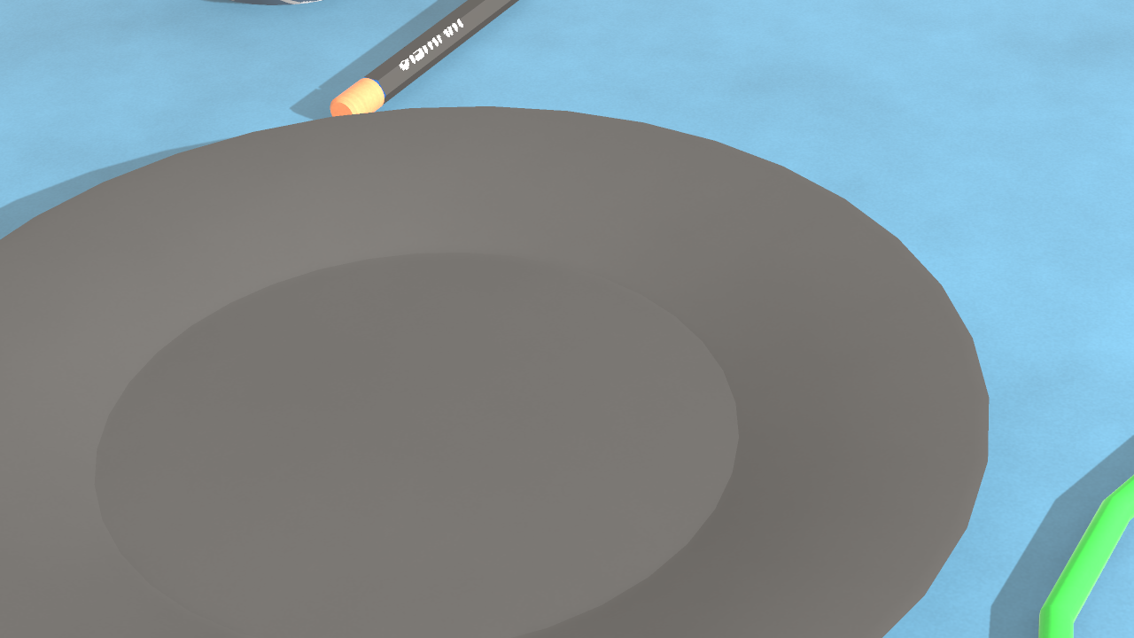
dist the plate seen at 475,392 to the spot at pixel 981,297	123 millimetres
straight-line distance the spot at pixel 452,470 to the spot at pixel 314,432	33 millimetres
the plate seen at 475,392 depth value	417 millimetres
